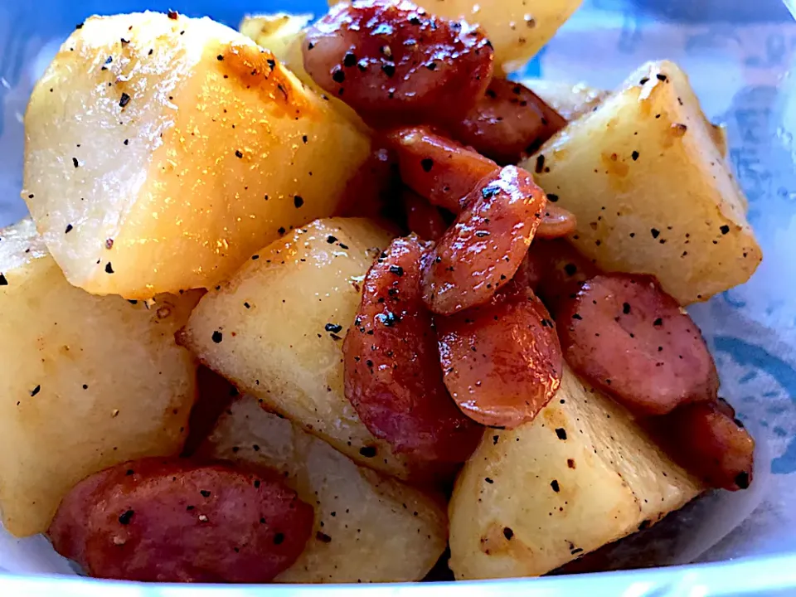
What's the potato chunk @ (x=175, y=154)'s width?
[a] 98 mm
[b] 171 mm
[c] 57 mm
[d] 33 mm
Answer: d
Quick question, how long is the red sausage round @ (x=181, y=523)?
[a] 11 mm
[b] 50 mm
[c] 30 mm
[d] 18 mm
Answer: c
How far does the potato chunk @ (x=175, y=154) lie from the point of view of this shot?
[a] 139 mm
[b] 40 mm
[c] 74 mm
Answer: a
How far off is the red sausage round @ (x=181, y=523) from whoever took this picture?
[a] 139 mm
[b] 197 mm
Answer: a
